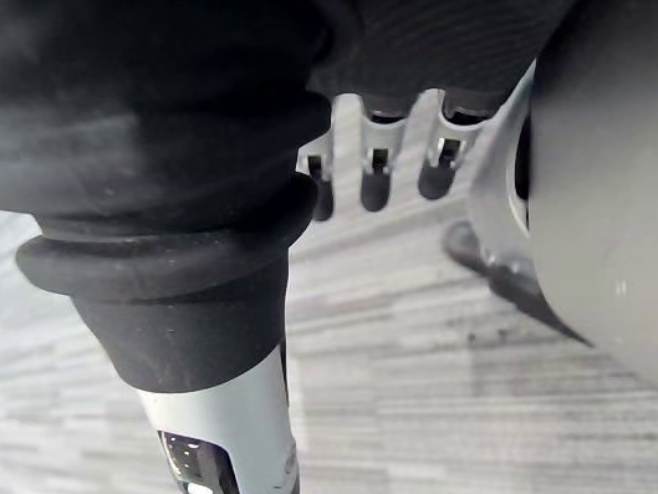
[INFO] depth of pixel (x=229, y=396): 2.5 inches.
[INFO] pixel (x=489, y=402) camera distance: 22.7 inches.
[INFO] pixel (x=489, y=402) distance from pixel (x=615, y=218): 22.7 inches.
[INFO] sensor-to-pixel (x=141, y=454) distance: 40.5 inches.
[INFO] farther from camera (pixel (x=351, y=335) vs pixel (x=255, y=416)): Pixel (x=351, y=335).
